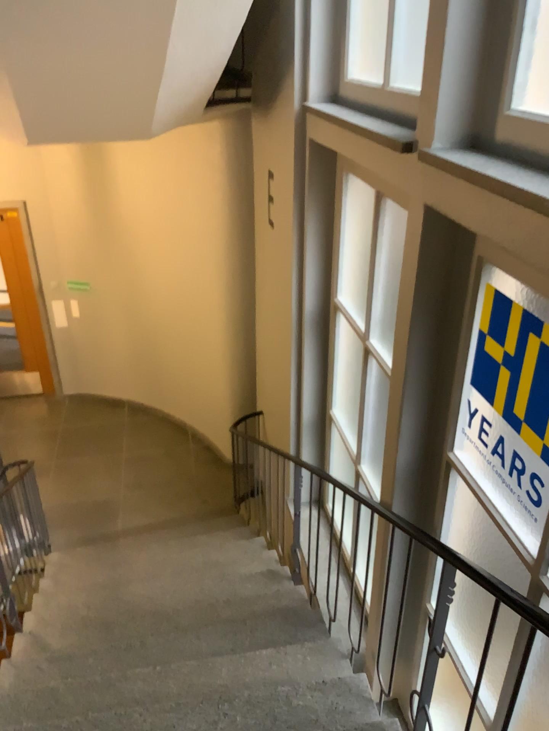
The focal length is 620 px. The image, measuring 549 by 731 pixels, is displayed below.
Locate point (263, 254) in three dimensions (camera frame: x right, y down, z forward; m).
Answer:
(-0.08, -0.78, 4.65)

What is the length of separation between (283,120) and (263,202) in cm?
72

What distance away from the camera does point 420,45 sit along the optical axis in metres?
2.49

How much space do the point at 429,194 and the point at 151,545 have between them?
3735mm

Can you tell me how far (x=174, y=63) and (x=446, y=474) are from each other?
7.80 feet

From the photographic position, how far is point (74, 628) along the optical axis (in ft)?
11.2

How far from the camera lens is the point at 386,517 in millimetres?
2244

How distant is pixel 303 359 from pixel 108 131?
1975mm

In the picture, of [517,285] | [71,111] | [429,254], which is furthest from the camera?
[71,111]

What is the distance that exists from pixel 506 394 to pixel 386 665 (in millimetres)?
1779

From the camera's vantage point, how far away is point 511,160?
1.77m

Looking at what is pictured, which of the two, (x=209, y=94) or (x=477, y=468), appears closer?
(x=477, y=468)

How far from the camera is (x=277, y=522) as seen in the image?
4305 mm

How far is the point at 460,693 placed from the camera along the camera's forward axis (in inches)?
96.1

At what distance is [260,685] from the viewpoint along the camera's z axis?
2.59 metres

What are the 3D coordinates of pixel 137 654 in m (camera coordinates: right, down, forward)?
(-0.67, 1.46, 3.02)

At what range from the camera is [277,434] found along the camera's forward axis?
16.3 ft

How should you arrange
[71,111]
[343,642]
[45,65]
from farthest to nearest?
1. [71,111]
2. [343,642]
3. [45,65]

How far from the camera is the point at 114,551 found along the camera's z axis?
4.74 meters

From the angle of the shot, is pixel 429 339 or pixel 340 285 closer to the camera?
pixel 429 339

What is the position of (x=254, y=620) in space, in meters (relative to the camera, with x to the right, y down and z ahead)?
(-0.10, 1.39, 3.26)

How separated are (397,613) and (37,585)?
2424 mm

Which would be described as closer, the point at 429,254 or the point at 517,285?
the point at 517,285
